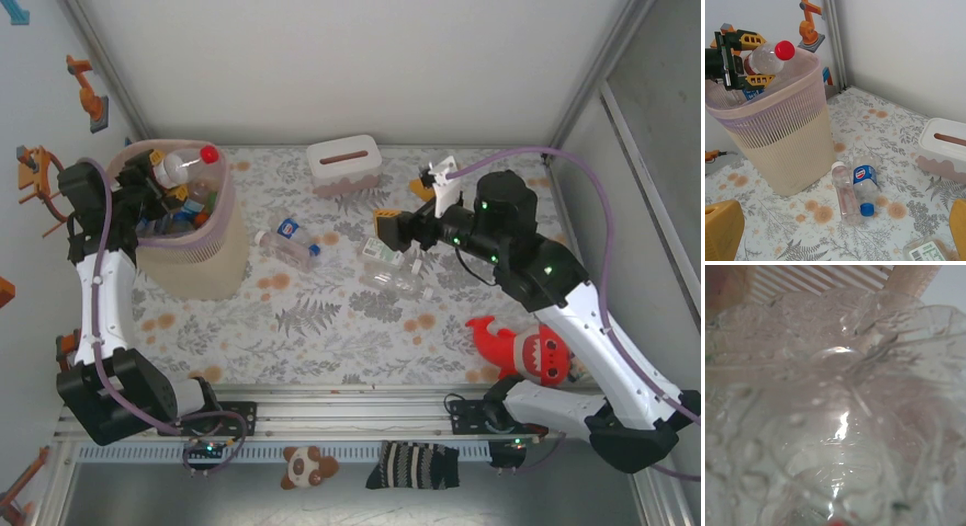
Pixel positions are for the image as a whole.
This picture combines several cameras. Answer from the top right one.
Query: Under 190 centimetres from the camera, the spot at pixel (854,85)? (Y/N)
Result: Y
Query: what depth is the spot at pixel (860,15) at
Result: 78.1 centimetres
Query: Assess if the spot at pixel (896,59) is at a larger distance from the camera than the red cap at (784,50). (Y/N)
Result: Y
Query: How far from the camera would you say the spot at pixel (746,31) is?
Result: 42.8 centimetres
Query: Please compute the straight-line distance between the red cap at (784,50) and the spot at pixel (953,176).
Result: 46.3 centimetres
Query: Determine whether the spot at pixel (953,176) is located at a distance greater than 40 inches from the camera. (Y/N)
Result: N
